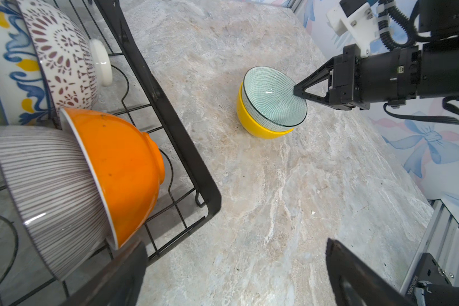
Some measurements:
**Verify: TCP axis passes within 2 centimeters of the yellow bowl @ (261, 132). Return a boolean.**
False

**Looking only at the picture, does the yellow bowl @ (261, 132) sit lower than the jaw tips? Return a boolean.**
False

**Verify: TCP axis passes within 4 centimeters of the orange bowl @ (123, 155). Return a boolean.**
False

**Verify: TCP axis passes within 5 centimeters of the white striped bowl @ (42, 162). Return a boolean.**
False

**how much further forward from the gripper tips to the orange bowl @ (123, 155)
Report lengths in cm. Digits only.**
5.2

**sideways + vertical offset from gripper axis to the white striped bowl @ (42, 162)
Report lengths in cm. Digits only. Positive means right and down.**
(-11.6, -2.7)

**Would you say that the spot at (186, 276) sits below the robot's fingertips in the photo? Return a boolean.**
True

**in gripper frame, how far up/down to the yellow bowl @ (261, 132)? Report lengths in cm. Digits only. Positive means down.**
3.4

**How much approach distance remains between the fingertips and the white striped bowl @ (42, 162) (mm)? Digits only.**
32

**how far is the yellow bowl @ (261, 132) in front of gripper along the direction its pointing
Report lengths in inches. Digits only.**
8.1

